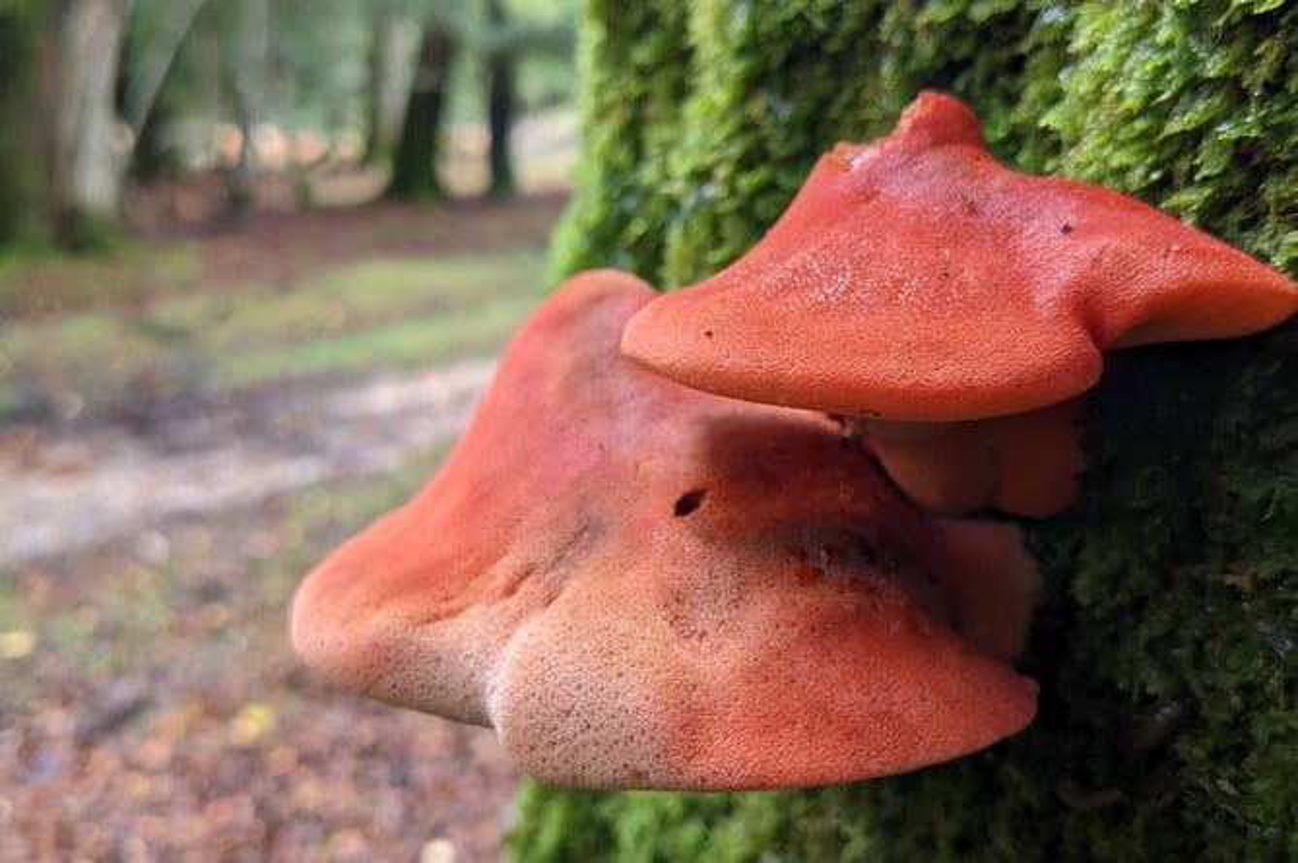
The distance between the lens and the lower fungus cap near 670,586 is 16.8in.
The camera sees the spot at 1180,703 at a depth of 17.0in.
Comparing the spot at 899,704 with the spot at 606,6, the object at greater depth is the spot at 606,6.
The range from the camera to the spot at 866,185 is 16.9in.
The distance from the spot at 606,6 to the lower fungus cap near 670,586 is 6.8in.
